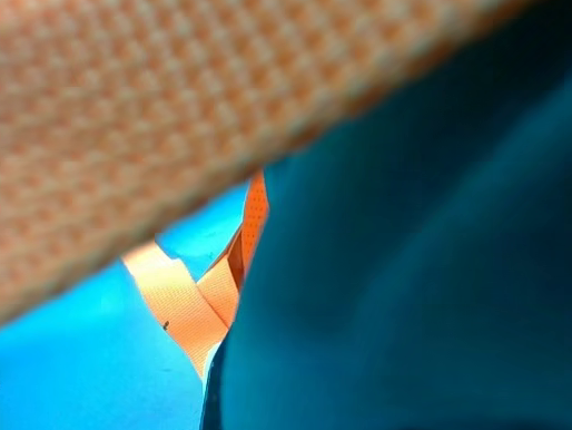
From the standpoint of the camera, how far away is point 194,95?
0.060m

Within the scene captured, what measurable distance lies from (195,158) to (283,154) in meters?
0.012

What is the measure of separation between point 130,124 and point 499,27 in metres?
0.048

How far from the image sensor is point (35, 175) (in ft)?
0.191

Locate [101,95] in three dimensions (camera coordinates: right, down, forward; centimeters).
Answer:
(-2.5, -1.6, 5.9)

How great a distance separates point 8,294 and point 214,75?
0.040 m

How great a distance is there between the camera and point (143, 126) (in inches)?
2.35

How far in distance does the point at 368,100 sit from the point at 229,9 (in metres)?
0.023

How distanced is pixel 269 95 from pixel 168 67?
0.048 ft

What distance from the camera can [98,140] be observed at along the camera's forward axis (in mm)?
59

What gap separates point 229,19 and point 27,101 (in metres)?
0.030

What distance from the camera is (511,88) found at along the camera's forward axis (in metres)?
0.053

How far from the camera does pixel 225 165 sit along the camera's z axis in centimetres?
6.0

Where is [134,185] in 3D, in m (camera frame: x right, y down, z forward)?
(-0.020, -0.004, 0.059)

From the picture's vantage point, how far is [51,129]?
0.059 meters

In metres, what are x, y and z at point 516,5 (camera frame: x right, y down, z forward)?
(0.026, -0.024, 0.050)

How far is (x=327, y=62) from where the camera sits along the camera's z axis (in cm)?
5.9

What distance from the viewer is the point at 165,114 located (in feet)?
0.197
